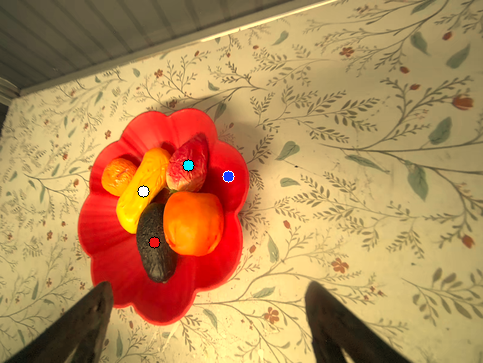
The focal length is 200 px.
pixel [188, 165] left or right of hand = Left
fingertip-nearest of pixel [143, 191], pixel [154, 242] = Pixel [154, 242]
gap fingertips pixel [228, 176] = 16.9 centimeters
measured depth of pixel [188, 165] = 25.3 centimeters
